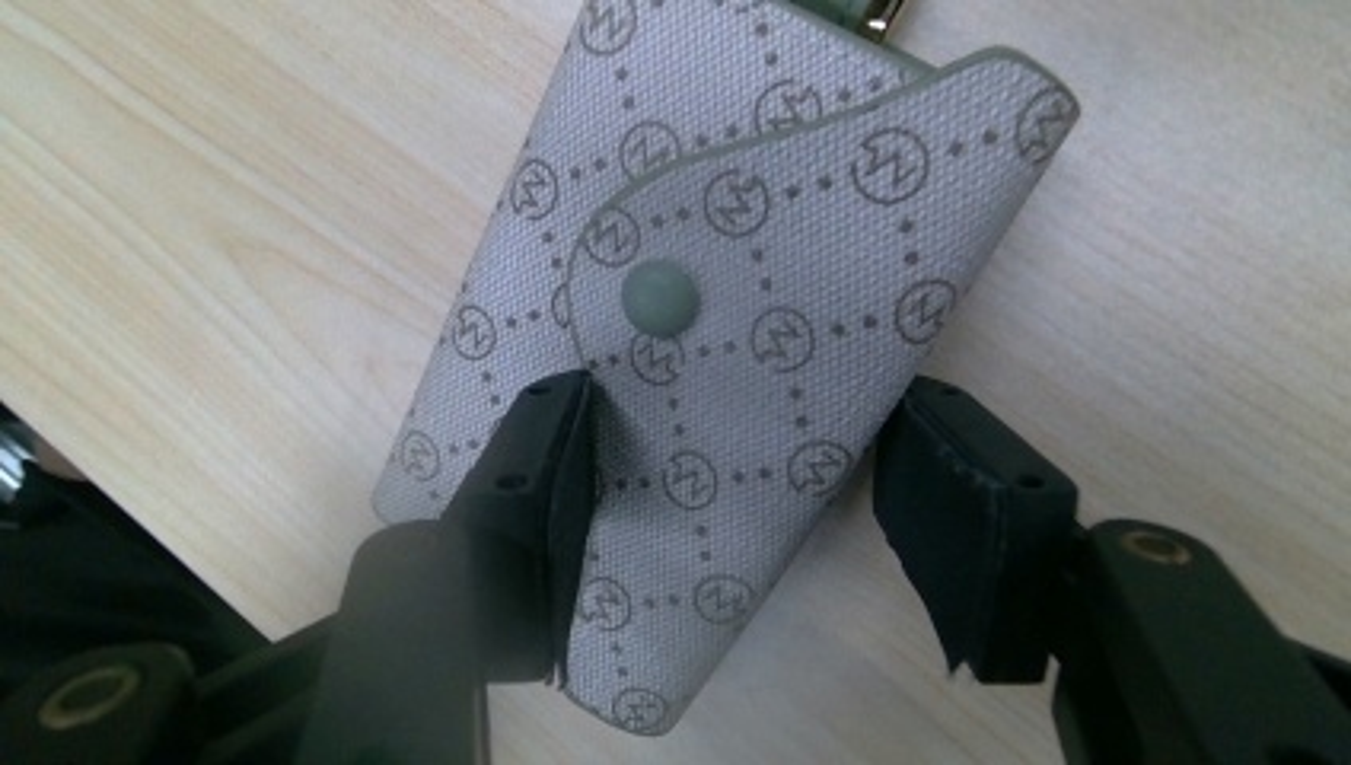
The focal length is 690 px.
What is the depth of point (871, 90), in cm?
6.9
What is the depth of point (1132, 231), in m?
0.093
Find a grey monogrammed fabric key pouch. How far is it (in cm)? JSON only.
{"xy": [756, 154], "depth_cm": 7.0}
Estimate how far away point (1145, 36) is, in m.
0.089
